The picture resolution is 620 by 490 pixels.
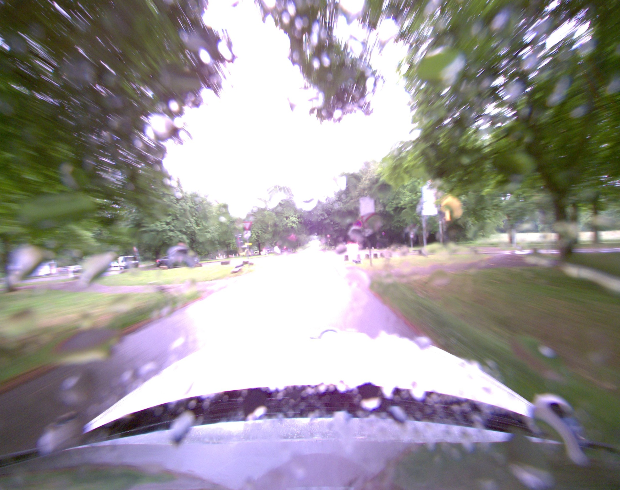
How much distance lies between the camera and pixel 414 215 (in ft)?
121

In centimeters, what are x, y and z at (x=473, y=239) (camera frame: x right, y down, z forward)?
(3070, -71, 4470)

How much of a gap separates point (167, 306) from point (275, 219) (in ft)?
148

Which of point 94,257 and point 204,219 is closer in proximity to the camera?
point 94,257

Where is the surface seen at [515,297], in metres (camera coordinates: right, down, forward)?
(5.16, 1.35, 5.96)

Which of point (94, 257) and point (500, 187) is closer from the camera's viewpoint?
point (94, 257)

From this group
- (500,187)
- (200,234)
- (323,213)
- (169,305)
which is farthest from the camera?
(323,213)

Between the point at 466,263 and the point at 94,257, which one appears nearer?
the point at 94,257

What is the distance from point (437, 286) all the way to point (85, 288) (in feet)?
69.7

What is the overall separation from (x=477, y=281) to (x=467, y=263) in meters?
5.11

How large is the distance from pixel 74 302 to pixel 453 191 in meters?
20.0

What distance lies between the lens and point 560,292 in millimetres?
5884

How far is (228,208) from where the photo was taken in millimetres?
48768

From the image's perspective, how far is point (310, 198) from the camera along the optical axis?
54.6m

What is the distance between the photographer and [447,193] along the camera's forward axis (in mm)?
13894

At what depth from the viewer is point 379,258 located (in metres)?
19.3

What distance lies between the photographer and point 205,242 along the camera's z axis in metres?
41.9

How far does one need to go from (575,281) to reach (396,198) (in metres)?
36.9

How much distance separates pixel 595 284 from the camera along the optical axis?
6389mm

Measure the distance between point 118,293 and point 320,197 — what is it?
4313 cm

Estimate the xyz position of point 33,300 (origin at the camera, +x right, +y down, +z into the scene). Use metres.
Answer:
(-14.11, 2.82, 11.66)

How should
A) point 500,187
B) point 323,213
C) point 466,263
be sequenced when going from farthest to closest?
point 323,213, point 500,187, point 466,263

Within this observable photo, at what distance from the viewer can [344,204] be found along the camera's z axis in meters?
50.3
